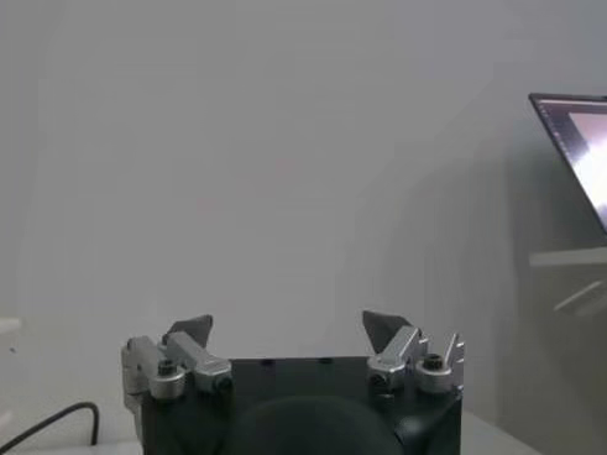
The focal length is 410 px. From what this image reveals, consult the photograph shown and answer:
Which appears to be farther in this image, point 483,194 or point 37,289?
point 483,194

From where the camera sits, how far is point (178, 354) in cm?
16.3

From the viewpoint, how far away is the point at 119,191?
0.524 meters

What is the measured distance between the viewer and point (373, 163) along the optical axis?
61.7 cm

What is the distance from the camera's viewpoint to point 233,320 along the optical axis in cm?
54.3

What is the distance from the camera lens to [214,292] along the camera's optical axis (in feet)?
1.772

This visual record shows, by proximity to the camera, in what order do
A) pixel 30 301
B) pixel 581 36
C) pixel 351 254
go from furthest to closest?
pixel 581 36 → pixel 351 254 → pixel 30 301

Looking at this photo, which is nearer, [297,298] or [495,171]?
[297,298]

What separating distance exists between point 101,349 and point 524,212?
66.0 centimetres

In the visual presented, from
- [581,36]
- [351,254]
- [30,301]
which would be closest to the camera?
[30,301]

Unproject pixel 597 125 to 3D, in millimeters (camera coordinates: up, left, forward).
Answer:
(149, -430, 621)

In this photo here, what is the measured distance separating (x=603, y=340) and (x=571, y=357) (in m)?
0.068

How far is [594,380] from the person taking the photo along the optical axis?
2.211 feet

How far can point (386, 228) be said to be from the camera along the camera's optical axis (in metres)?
0.611

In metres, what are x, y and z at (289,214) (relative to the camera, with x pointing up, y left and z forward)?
(0.018, 0.020, 0.577)

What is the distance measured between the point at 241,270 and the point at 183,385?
41.0 centimetres

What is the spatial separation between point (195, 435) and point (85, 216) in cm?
47.0

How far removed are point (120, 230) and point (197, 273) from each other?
4.51 inches

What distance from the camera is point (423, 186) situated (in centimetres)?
63.4

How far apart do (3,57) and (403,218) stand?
58.8cm

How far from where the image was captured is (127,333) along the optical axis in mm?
508

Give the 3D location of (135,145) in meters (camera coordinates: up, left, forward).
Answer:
(0.111, 0.227, 0.536)
